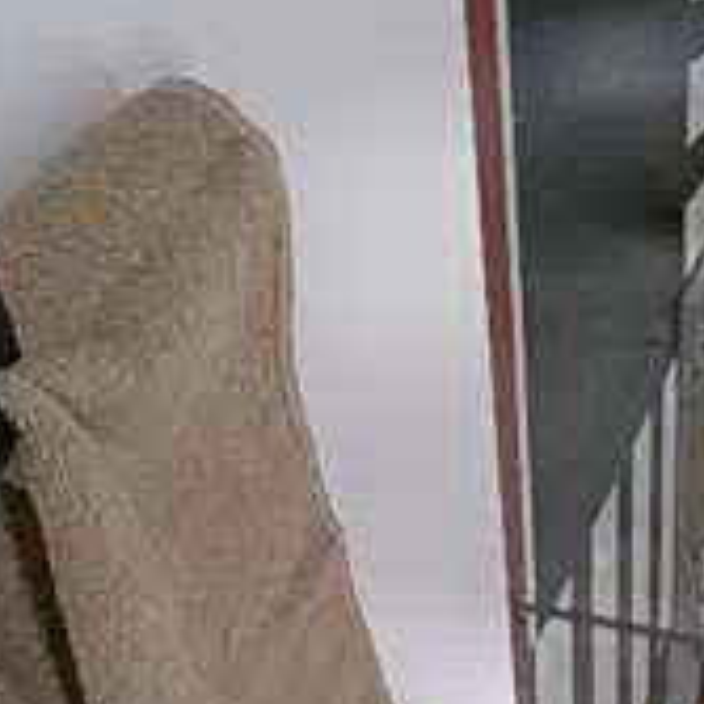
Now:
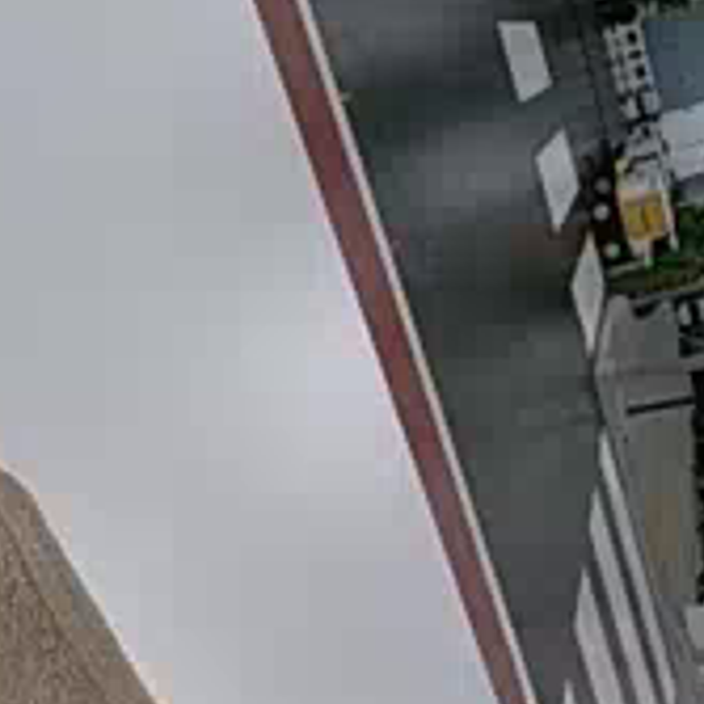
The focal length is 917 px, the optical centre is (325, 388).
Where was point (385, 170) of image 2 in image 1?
[530, 39]
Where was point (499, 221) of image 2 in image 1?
[630, 122]
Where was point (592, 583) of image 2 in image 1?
[620, 496]
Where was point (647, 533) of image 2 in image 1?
[688, 468]
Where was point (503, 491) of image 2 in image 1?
[559, 387]
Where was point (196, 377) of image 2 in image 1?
[333, 135]
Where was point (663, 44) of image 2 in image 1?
out of view
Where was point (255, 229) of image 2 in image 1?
[404, 33]
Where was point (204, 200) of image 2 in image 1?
out of view
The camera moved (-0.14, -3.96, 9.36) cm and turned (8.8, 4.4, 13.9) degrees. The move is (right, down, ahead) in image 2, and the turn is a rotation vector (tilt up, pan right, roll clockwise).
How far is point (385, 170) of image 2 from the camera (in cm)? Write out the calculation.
In image 1: (530, 39)
Lens distortion: small
With the camera's turn undone = (530, 39) rotated by (-8.8, -4.4, -13.9) degrees = (382, 166)
Shift in y = 166 - 170 = -4 px, too small to triangulate
Estimated depth ≈ 329.3 cm
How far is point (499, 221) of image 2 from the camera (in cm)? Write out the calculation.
In image 1: (630, 122)
Lens distortion: small
With the camera's turn undone = (630, 122) rotated by (-8.8, -4.4, -13.9) degrees = (493, 219)
Shift in x = 493 - 499 = -6 px, too small to triangulate
Estimated depth ≈ 490.6 cm
